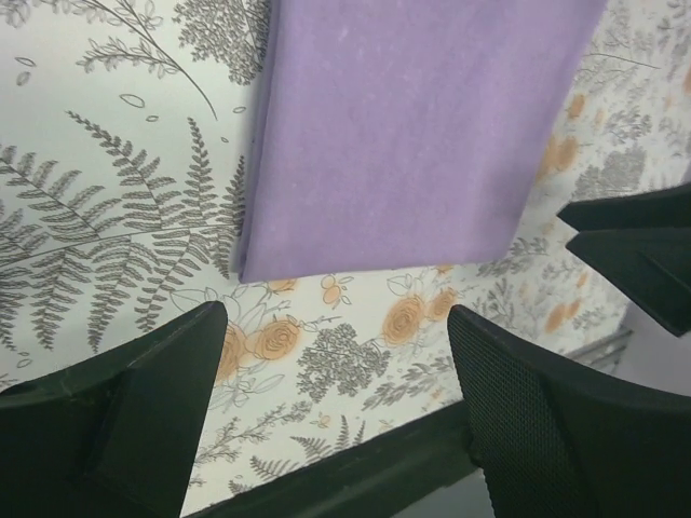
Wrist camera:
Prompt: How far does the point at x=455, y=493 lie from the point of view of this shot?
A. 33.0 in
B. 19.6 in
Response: B

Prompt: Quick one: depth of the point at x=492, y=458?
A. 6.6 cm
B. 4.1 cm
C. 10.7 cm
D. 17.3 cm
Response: C

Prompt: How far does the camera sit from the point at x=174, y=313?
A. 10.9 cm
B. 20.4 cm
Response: B

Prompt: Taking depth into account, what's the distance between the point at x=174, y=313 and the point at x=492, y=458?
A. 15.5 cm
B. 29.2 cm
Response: A

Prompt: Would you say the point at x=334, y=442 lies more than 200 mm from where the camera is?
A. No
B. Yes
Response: B

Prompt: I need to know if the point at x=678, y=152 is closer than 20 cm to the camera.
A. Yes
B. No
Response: B

